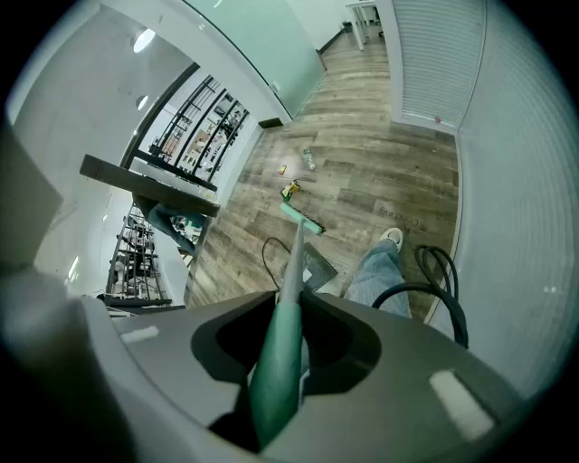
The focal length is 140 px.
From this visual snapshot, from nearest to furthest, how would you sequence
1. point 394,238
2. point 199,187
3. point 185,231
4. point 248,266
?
point 394,238
point 248,266
point 199,187
point 185,231

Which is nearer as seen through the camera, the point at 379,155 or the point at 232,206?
the point at 379,155

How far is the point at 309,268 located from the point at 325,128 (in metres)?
1.109

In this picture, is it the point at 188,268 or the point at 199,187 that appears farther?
the point at 188,268

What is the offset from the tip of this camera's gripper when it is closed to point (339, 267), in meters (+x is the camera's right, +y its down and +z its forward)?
(0.289, 0.167, 0.631)

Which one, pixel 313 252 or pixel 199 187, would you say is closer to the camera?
pixel 313 252

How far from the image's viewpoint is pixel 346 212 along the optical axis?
2.570 feet

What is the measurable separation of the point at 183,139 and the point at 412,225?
26.316 feet

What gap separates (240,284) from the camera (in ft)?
3.516

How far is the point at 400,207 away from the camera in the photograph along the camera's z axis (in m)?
0.634

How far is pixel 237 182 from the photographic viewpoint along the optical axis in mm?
1402

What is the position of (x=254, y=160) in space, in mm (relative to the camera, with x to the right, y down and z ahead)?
(-370, -717, 1339)

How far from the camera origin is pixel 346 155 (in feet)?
2.810

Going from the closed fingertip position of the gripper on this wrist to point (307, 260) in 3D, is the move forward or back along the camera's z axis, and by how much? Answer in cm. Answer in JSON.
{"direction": "forward", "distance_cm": 70.0}

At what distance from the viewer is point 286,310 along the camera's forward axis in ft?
0.284

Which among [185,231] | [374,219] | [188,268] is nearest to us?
[374,219]

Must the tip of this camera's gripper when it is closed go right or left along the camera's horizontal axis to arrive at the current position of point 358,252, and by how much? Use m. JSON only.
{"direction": "right", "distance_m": 0.385}

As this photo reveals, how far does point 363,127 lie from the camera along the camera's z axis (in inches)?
32.51

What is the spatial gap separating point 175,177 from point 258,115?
1.080 m

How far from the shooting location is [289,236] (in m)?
0.937

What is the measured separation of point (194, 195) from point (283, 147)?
3.246 ft

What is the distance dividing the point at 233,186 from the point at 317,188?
0.962 metres

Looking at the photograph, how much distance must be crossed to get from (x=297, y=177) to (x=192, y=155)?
6666 mm

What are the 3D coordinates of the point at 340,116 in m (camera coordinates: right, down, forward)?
(0.435, -0.963, 0.944)

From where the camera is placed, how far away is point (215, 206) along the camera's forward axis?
4.650 feet

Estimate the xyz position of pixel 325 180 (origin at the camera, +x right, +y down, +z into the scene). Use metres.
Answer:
(0.242, -0.329, 0.895)

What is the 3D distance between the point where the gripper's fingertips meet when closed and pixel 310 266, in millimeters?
715
